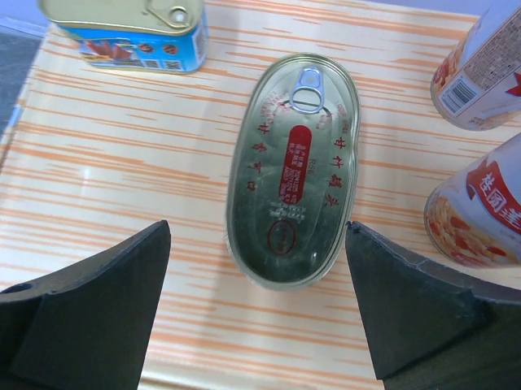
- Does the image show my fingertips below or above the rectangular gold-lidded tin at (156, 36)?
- Below.
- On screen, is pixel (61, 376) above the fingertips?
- No.
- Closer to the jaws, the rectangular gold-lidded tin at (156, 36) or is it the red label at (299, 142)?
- The red label.
